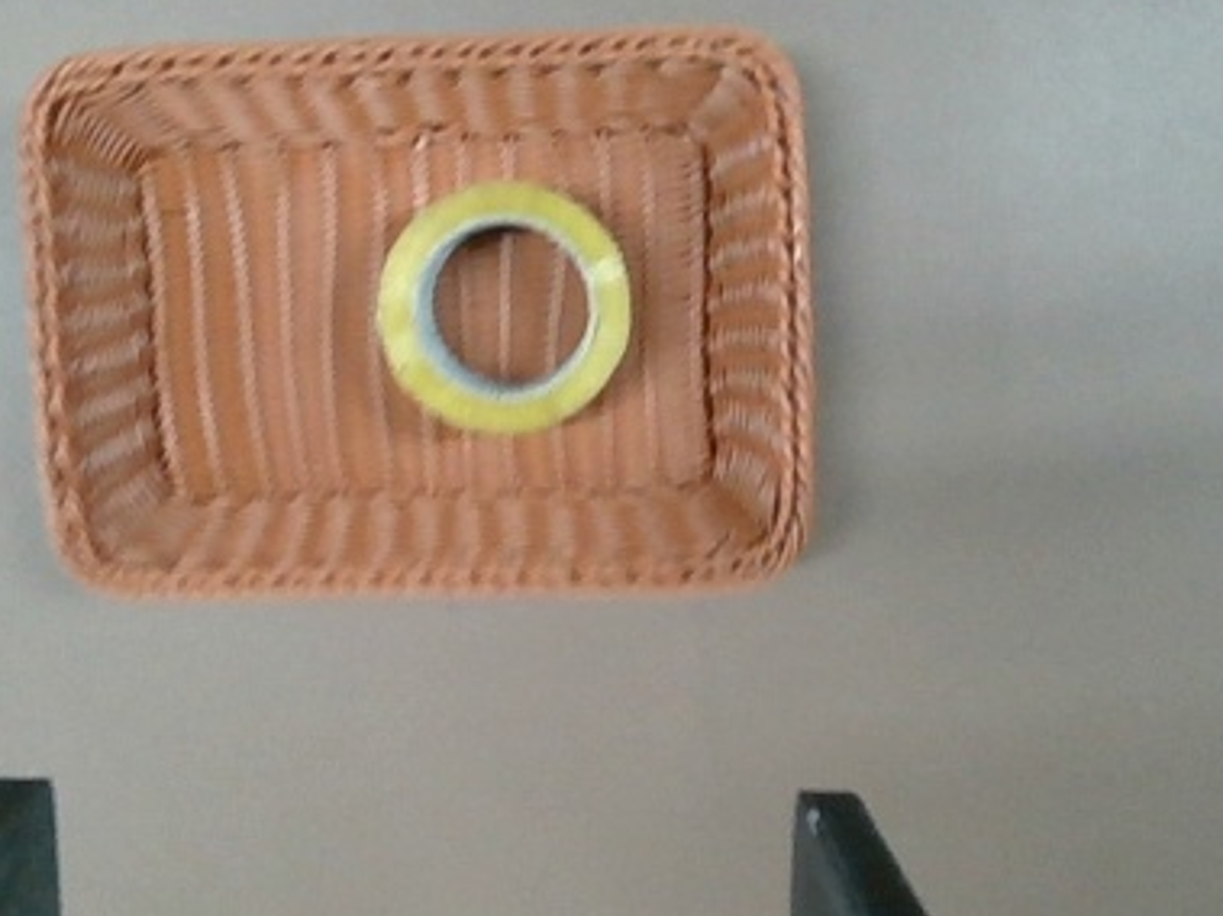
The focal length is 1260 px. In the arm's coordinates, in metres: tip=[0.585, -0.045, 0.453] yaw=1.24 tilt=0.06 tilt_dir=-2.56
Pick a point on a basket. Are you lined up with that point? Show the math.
Basket: pixel (417, 572)
Going straight down, the gripper lands at: (533, 468)
Error right in the image ~ -0.051 m
Error up in the image ~ -0.040 m
Image right, in the arm's axes = (cos(yaw), sin(yaw)) = (cos(1.24), sin(1.24)) = (0.325, 0.946)
Image up, in the arm's axes = (-sin(yaw), cos(yaw)) = (-0.946, 0.325)
Move = error right * image right + error up * image up = -0.051 * (0.325, 0.946) + (-0.040) * (-0.946, 0.325) = (0.021, -0.061) m
New position = tip + move = (0.585, -0.045) + (0.021, -0.061) = (0.606, -0.106) m
Length of the move = sqrt(0.021**2 + (-0.061)**2) = 0.065 m
Lined up (within 0.02 m)? 0.065 >= 0.02, so no
